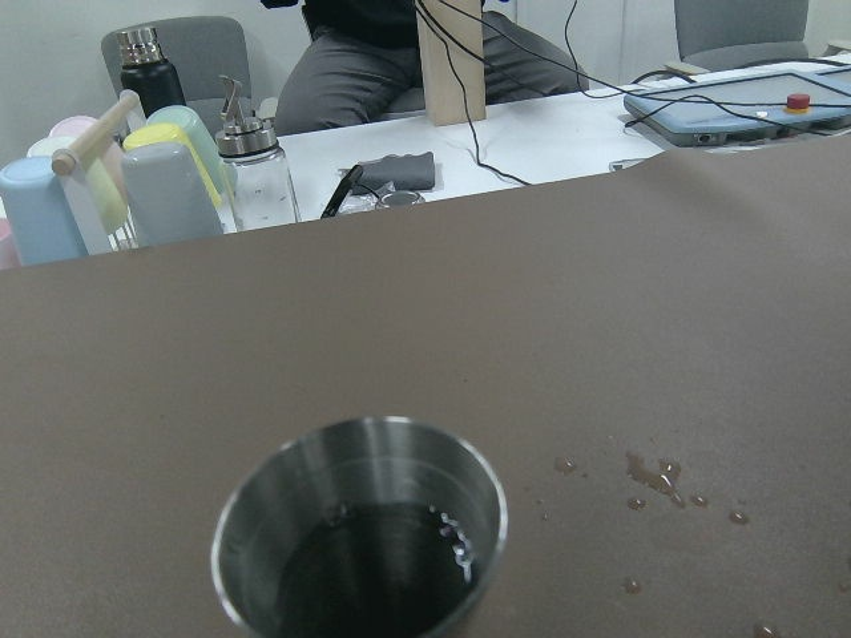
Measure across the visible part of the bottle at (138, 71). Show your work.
Real size ≈ 6.1 cm
Edge pixels: (121, 77), (169, 62)
Size in pixels = √((169 - 121)² + (77 - 62)²) = 50 px
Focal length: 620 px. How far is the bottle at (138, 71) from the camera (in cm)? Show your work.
Depth = focal length × real size / size in pixels = 620 × 6.1 / 50 = 75.6 cm
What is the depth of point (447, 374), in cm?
31.6
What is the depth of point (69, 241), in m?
0.521
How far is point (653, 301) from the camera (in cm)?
35.4
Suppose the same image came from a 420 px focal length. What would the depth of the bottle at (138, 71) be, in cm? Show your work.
Depth = focal length × real size / size in pixels = 420 × 6.1 / 50 = 51.2 cm
